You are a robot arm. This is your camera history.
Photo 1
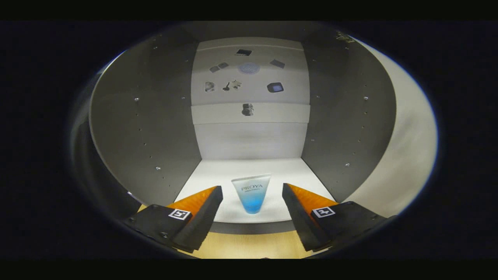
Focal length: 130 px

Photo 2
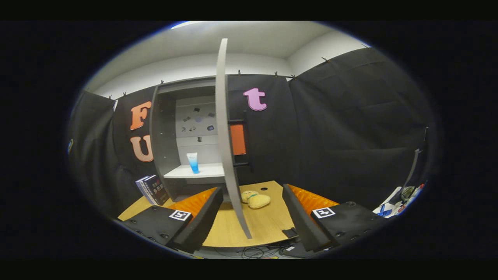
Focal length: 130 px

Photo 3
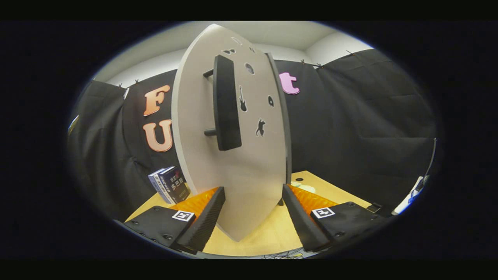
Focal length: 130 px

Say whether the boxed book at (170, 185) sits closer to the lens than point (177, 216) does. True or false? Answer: False
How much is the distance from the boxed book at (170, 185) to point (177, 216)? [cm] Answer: 63.6
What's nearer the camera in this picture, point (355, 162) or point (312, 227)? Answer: point (312, 227)
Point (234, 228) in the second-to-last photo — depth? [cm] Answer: 47.0
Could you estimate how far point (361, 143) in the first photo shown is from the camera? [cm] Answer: 16.5
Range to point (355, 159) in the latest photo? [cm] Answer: 82.7
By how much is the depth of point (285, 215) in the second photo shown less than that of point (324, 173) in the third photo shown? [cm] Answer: 47.2
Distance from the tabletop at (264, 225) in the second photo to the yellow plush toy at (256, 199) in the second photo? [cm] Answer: 20.2
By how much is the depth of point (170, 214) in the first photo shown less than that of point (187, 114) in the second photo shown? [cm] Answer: 72.4
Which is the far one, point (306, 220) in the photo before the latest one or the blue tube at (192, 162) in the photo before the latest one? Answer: blue tube at (192, 162) in the photo before the latest one
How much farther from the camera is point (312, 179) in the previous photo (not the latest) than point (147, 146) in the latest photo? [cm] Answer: 28.7
